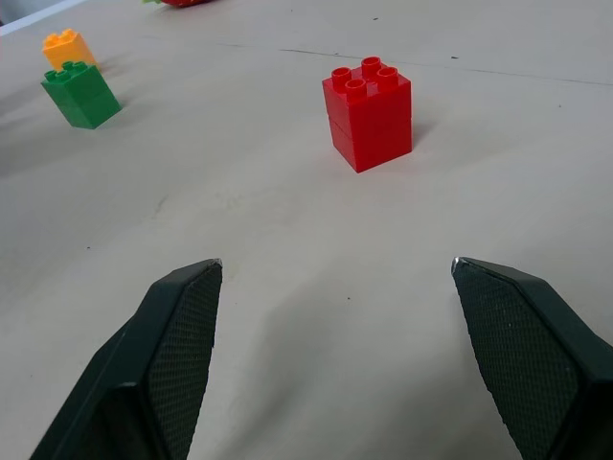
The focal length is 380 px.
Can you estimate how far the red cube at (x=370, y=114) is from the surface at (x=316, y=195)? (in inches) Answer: 1.6
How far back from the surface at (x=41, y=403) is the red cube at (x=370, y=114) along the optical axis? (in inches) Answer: 1.5
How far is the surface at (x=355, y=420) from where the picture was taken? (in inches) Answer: 3.9
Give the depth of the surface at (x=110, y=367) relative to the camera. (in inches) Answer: 2.4
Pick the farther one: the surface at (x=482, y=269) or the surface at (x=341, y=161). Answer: surface at (x=341, y=161)
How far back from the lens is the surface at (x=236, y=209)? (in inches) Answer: 6.9
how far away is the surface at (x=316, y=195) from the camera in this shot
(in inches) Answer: 6.6
